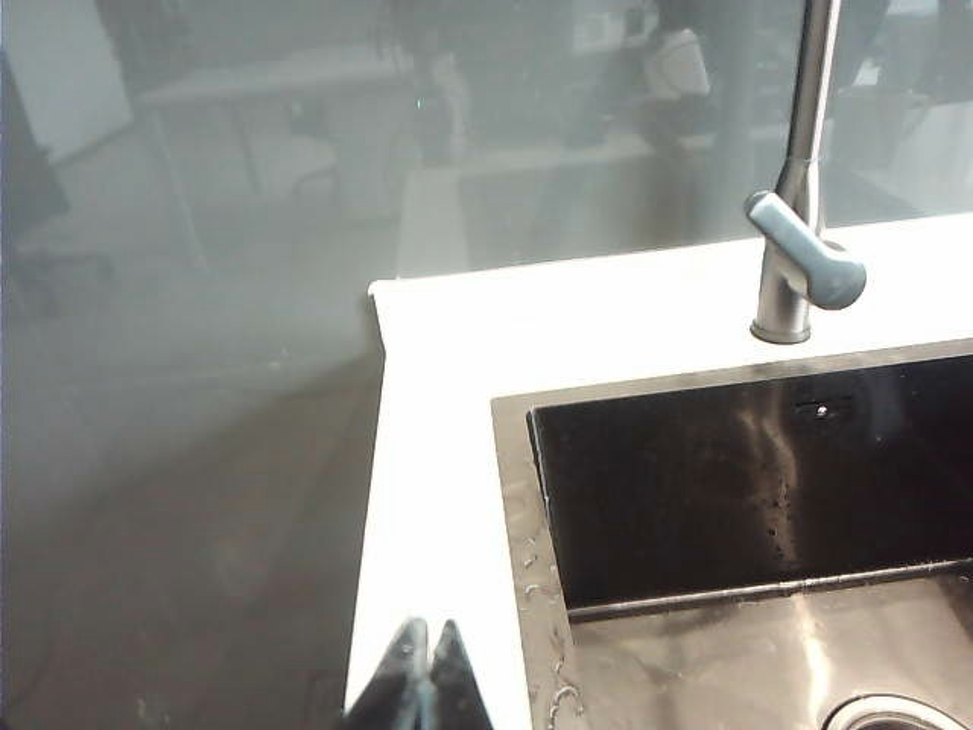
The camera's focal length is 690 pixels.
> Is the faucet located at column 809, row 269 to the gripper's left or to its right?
Compared with the jaws, the faucet located at column 809, row 269 is off to the right.
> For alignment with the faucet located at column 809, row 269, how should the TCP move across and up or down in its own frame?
To line the gripper up with the faucet located at column 809, row 269 in its own frame, it should move 21.5 cm right and 9.0 cm down.
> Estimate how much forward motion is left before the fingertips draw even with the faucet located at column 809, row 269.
Ignoring sideways offset, the faucet located at column 809, row 269 is ahead of the fingertips along the approach axis by 37.9 cm.
